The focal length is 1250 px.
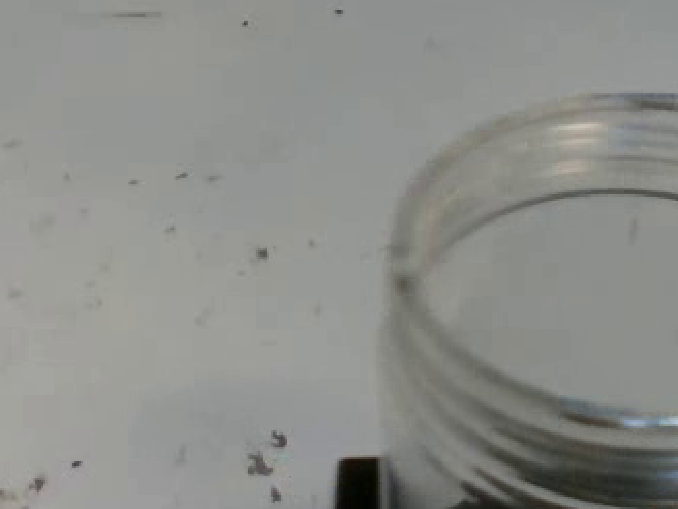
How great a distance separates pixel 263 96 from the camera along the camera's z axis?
493mm

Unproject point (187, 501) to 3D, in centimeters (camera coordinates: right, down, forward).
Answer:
(-4.2, 6.9, 34.7)

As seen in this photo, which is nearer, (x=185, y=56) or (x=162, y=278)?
(x=162, y=278)

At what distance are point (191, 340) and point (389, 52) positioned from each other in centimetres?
17.5

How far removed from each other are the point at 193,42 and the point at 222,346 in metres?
0.179

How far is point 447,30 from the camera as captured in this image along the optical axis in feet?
1.717

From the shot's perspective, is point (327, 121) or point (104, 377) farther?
point (327, 121)

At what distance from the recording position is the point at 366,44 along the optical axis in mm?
518

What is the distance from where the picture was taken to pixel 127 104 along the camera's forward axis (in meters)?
0.493

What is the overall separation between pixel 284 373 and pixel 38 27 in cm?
23.3

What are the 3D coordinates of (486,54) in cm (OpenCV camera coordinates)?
(6.0, -8.1, 50.8)

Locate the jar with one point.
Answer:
(652, 276)

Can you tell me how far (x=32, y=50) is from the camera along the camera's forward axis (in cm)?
52.4

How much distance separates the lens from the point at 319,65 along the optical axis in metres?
0.508

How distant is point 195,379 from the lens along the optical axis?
1.251ft

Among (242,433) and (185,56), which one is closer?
(242,433)

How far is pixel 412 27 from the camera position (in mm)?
526

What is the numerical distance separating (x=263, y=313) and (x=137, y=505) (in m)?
0.081
